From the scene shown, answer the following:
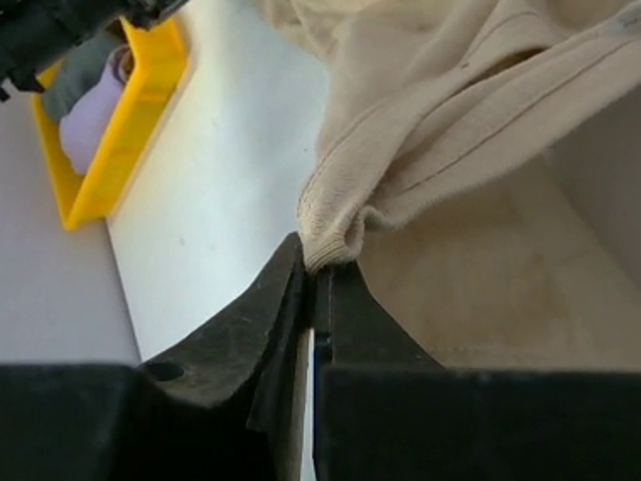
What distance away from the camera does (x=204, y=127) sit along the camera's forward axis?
2.310 feet

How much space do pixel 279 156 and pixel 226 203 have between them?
0.112m

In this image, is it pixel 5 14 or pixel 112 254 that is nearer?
pixel 5 14

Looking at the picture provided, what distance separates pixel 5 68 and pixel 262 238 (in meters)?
0.266

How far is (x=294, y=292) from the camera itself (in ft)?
0.366

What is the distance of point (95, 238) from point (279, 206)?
1.613 ft

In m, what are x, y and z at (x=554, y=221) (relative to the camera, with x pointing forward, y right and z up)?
(0.348, 0.124, 0.010)

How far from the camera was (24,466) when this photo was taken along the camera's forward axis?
0.108 ft

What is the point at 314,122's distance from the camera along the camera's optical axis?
0.553 m

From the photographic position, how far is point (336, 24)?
457 mm

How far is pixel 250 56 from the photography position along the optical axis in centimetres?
61.8

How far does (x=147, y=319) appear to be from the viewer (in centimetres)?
90.0

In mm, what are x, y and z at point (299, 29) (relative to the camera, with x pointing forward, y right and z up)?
(519, -17, 169)

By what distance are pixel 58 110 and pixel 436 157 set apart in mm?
889

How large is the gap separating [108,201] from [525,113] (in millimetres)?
824

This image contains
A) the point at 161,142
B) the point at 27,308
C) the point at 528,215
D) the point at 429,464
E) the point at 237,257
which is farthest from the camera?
the point at 27,308

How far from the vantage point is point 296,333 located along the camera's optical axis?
3.69 inches

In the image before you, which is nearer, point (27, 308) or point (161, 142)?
point (161, 142)

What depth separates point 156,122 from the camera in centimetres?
80.0

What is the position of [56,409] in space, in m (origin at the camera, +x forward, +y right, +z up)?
(0.034, -0.013, -0.008)

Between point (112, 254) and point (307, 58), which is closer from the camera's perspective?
point (307, 58)

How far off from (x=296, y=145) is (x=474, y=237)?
0.299m

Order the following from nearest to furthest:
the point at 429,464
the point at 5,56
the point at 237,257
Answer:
1. the point at 429,464
2. the point at 5,56
3. the point at 237,257
